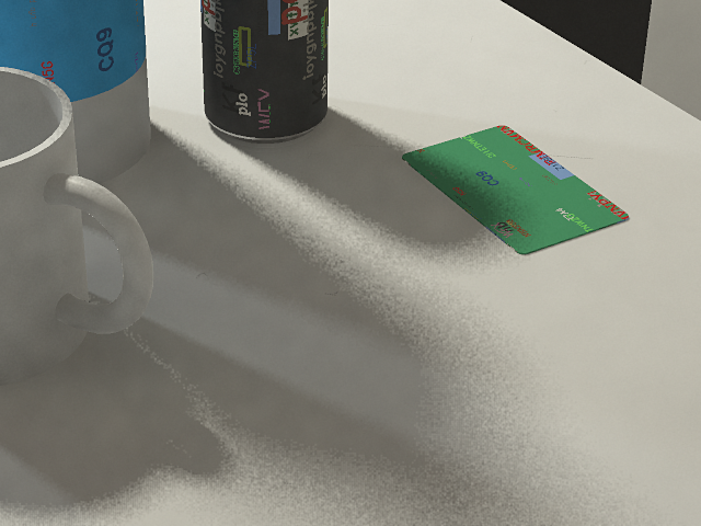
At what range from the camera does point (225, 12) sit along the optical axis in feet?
2.181

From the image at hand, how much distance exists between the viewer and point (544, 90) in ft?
2.435

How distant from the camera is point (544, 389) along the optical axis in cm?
56.3

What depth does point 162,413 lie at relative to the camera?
54.9 centimetres

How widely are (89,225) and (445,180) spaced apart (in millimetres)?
145

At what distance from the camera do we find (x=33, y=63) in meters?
0.629

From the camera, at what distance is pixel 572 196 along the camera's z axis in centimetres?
66.6

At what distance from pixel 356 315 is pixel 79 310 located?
102 mm

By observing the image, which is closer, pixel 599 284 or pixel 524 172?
pixel 599 284

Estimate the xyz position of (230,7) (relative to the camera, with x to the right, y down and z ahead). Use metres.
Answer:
(-0.048, -0.102, 0.662)

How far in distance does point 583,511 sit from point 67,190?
19.1 cm

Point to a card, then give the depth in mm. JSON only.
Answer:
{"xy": [515, 189], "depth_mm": 670}

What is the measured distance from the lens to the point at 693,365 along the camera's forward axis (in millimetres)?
576

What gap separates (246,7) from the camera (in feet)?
2.163

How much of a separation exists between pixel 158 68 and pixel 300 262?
0.171 metres

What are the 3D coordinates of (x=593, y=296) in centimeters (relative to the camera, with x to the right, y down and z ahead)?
(8.9, 1.2, 61.0)

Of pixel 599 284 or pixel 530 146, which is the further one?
pixel 530 146
